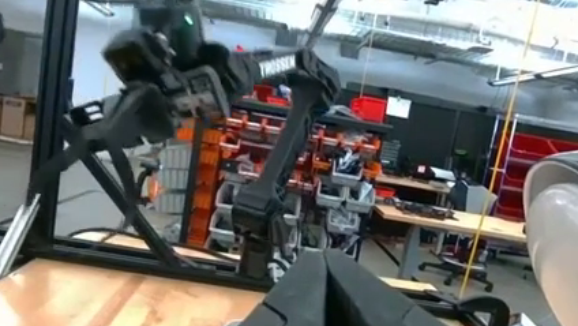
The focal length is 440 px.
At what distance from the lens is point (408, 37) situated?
4.605m

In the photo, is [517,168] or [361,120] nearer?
[361,120]

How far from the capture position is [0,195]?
3.293m

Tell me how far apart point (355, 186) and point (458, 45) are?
305.9cm

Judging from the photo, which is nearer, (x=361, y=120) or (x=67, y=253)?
(x=67, y=253)

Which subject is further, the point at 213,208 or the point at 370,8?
the point at 370,8

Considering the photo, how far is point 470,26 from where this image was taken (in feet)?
14.711

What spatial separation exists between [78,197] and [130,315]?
3171 millimetres

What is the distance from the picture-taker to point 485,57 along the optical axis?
465.9 cm

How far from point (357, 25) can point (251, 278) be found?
4293 mm

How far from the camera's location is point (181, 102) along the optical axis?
0.486 m

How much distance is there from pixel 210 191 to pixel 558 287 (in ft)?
7.542

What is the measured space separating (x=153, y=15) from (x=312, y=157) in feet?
5.757

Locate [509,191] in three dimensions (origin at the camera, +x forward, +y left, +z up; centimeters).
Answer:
(378.2, -186.7, -24.8)

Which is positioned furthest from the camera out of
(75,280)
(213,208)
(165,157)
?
(165,157)

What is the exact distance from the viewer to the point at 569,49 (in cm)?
458.8

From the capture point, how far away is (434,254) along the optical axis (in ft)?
11.973

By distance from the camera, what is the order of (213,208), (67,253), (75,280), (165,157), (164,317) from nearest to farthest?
(164,317)
(75,280)
(67,253)
(213,208)
(165,157)

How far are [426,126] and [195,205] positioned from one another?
2.358 meters

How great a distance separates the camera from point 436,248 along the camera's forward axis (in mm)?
3644

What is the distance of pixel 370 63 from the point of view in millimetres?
4629

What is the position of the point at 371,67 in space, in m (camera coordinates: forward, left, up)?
(4.620, -0.840, 0.971)

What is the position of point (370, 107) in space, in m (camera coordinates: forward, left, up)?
(2.309, -0.415, 0.284)
